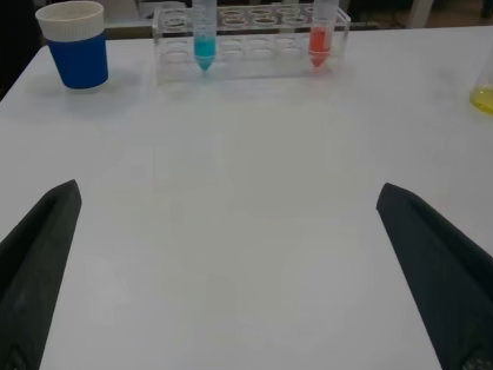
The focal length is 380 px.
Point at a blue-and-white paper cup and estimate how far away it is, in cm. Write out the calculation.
Location: (84, 51)
Opposite edges: (50, 47), (105, 43)
Size in the image = √((105 − 50)² + (47 − 43)²) = 55 px
Real size ≈ 6.4 cm
Depth = focal length × real size / size in the image = 380 × 6.4 / 55 = 44.2 cm
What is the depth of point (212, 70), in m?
0.512
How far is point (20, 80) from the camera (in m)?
0.514
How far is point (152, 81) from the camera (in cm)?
50.3
